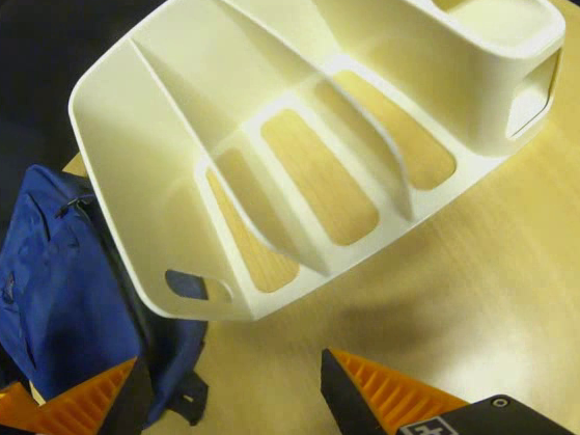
1. how far away is the spot at column 220, row 328 from the camera in this shot
[cm]
32.4 centimeters
2. camera to the spot at column 434, row 184 distance pls
[cm]
26.7 centimeters
3. What's the camera's distance to the spot at column 244, row 234 (cm)?
32.6 centimeters
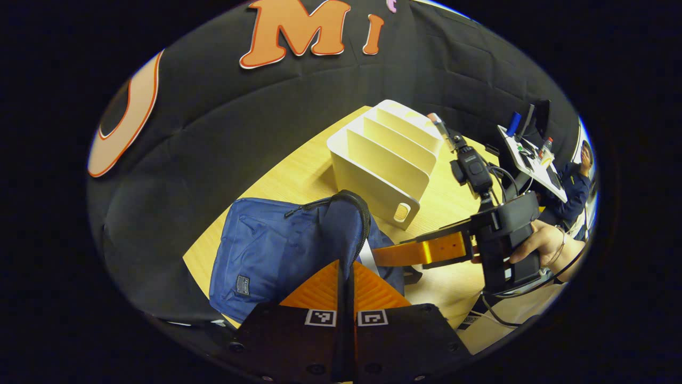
4. how far away is the spot at column 281, row 271 from the camera in this shot
[cm]
28.6 centimeters
5. camera to the spot at column 234, row 280 distance pls
[cm]
25.4 centimeters
6. What's the camera's distance to the spot at column 464, row 201 (cm)?
44.8 centimeters
